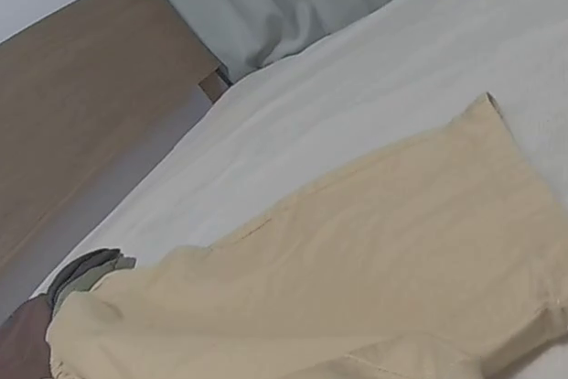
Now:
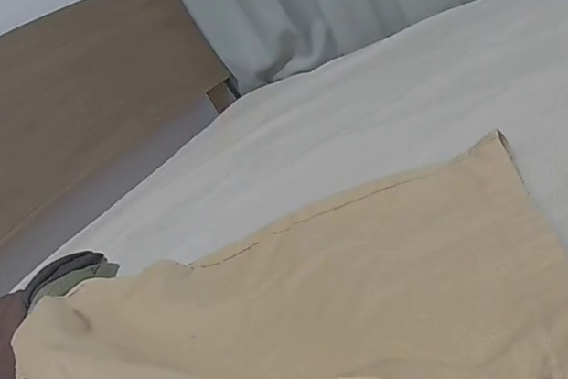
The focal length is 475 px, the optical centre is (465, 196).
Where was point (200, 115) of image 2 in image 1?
[195, 107]
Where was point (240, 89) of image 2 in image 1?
[231, 77]
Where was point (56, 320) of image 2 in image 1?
[87, 311]
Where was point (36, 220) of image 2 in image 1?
[46, 226]
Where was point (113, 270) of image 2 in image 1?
[132, 262]
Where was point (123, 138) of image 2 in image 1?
[122, 137]
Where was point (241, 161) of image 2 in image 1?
[243, 146]
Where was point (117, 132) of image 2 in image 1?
[116, 131]
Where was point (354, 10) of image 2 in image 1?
out of view
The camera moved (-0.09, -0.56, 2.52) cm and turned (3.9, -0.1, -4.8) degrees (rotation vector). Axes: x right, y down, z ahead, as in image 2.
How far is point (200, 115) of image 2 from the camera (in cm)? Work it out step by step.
Match in image 1: (195, 107)
Lens distortion: too large to triangulate
Depth by eye ≈ 124.6 cm
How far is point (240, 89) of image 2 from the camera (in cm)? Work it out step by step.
Match in image 1: (231, 77)
Lens distortion: too large to triangulate
Depth by eye ≈ 133.4 cm
